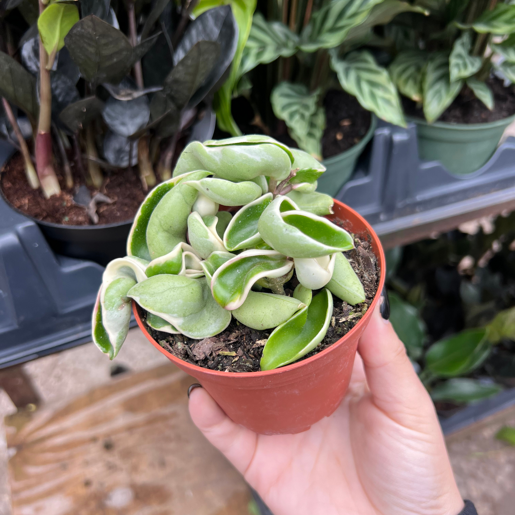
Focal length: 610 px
- The spot at pixel column 5, row 264 closer than the terracotta plastic pot at pixel column 295, row 379? Answer yes or no.
- No.
- Guess how far the hoya carnosa compacta variegated at pixel column 232, row 252 is from the lens. Answer in a sentence.
- I'd estimate 231 mm.
- Based on this photo, what's the distance between the terracotta plastic pot at pixel column 295, row 379 and the hoya carnosa compacta variegated at pixel column 232, row 252? Answer in a sentence.
- The distance is about 56 mm.
- Is it the case that the spot at pixel column 247, row 364 is closer to the camera than the spot at pixel column 51, row 44? Answer yes or no.
- Yes.
- Find the distance between the spot at pixel column 149, row 116 and the camera. Tell me briefly.
- 308 mm or so.
